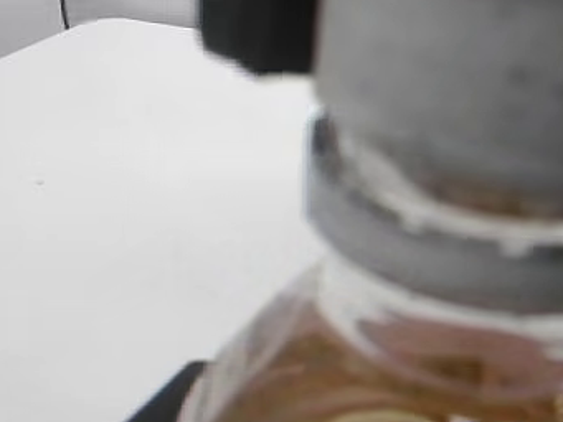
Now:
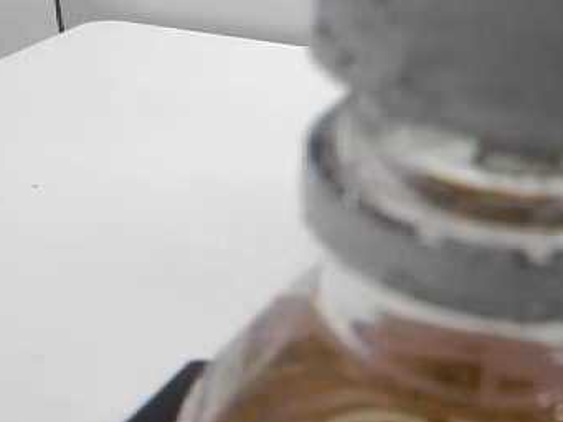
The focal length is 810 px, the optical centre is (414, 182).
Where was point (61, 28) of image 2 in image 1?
[65, 21]
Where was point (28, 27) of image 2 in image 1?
[30, 24]
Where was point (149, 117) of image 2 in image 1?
[150, 115]
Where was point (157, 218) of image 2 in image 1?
[158, 217]
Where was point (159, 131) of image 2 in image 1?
[160, 129]
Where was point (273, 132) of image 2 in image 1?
[275, 131]
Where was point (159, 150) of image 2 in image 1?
[160, 149]
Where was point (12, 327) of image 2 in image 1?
[11, 326]
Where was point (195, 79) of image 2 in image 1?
[197, 77]
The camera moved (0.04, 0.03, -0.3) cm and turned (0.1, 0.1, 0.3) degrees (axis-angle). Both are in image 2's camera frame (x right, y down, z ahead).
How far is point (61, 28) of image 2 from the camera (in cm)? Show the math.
In image 1: (65, 21)
Lens distortion: small
Corrected for the turn = (65, 21) rotated by (-0.1, -0.1, -0.3) degrees = (63, 24)
Parallax in y = 24 − 28 = -4 px, too small to triangulate
Depth ≈ 81.3 cm
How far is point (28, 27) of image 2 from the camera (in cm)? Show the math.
In image 1: (30, 24)
Lens distortion: small
Corrected for the turn = (30, 24) rotated by (-0.1, -0.1, -0.3) degrees = (28, 27)
Parallax in x = 28 − 28 = 0 px, too small to triangulate
Depth ≈ 78.3 cm
